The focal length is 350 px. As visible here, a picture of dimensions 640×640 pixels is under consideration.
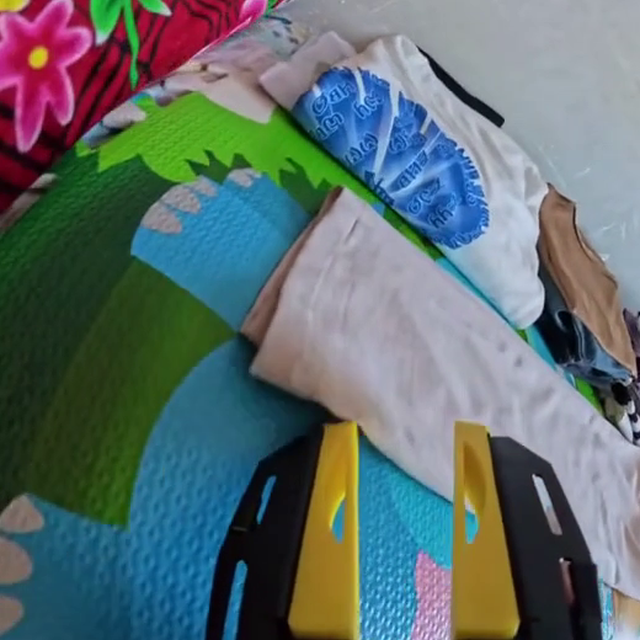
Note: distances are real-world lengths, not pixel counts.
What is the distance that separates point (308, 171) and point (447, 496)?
0.963 feet

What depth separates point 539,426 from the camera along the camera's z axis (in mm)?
352

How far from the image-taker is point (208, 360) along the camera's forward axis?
0.554 feet

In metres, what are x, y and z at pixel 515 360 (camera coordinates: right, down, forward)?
(0.232, 0.039, 0.372)

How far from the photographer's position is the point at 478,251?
0.366 meters

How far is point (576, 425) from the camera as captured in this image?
431 millimetres

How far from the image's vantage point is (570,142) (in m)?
0.568

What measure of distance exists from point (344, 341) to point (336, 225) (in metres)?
0.104

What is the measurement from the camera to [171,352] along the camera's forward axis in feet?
0.525

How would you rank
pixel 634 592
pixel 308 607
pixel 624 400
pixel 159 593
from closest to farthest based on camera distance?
pixel 308 607 < pixel 159 593 < pixel 634 592 < pixel 624 400

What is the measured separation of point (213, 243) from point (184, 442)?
0.117 meters

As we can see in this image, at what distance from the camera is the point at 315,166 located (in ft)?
1.062

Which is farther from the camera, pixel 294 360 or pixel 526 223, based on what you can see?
pixel 526 223

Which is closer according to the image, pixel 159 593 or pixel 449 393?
pixel 159 593

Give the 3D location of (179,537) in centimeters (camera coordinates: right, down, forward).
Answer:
(-6.2, 8.0, 11.7)

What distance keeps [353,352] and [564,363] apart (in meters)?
0.475

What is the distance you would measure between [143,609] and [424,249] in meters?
0.384

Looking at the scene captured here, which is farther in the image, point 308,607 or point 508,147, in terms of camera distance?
point 508,147

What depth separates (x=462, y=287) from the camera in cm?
36.8

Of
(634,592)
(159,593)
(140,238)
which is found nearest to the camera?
(159,593)

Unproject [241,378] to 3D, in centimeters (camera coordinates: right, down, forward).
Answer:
(-4.0, 2.8, 17.4)

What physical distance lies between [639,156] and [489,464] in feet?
2.845

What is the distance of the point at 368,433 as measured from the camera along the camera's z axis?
0.198m
